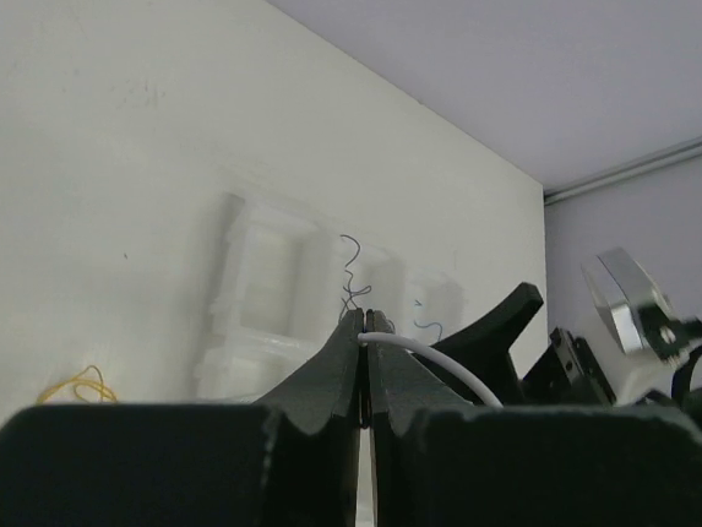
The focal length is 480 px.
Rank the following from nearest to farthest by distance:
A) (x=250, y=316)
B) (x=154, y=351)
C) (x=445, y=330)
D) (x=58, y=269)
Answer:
1. (x=58, y=269)
2. (x=154, y=351)
3. (x=250, y=316)
4. (x=445, y=330)

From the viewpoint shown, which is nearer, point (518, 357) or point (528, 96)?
point (528, 96)

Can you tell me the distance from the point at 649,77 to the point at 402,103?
0.40m

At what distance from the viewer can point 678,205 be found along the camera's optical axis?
2.934 ft

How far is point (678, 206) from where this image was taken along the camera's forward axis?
0.89 metres

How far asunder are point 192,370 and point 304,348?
0.12 m

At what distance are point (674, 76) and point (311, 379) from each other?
2.932ft

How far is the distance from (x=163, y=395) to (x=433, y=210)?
51.9cm

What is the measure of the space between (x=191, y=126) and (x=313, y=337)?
29.4 cm

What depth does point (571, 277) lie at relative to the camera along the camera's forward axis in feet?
3.36

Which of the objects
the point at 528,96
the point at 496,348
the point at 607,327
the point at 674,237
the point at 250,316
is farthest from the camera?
the point at 674,237

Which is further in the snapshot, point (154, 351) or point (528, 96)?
point (528, 96)

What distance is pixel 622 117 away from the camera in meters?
0.84

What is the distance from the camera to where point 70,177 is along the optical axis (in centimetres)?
49.7

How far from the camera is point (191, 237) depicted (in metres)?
0.56

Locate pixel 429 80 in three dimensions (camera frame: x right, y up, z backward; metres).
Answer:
(0.134, 0.313, -0.815)

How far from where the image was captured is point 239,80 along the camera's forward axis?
64.2 centimetres

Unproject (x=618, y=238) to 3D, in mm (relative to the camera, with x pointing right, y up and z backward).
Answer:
(554, 52, -971)

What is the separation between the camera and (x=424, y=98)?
860mm

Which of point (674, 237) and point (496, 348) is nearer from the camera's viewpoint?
point (496, 348)

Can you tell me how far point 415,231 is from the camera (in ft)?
2.60

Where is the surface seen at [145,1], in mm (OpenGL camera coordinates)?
(-248, 315, -583)

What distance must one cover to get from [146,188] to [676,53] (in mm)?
769
